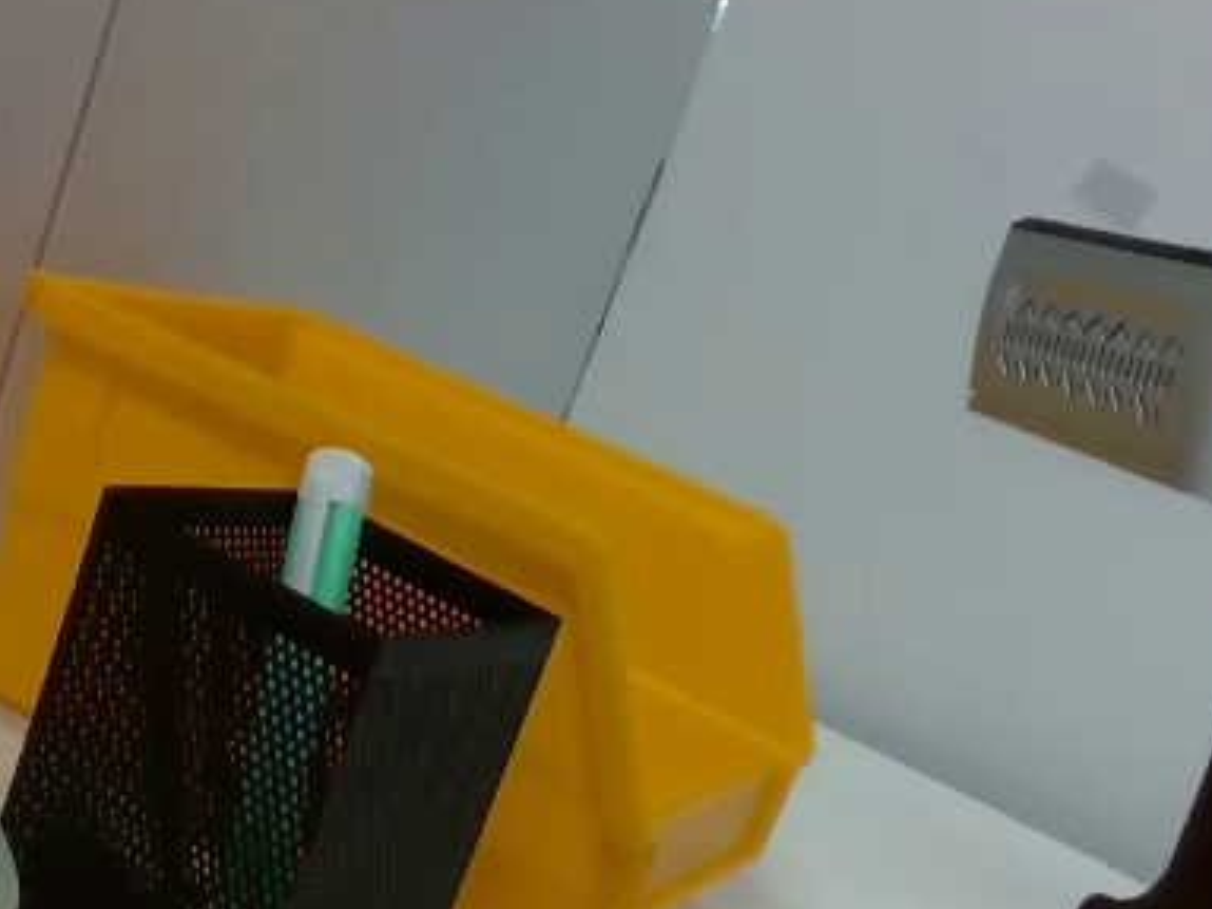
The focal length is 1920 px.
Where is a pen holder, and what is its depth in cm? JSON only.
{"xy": [257, 777], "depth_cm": 36.3}
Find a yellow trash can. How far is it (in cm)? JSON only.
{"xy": [666, 739], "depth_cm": 57.5}
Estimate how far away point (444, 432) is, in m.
0.610
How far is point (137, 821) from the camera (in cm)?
37.7
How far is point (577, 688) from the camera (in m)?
0.459
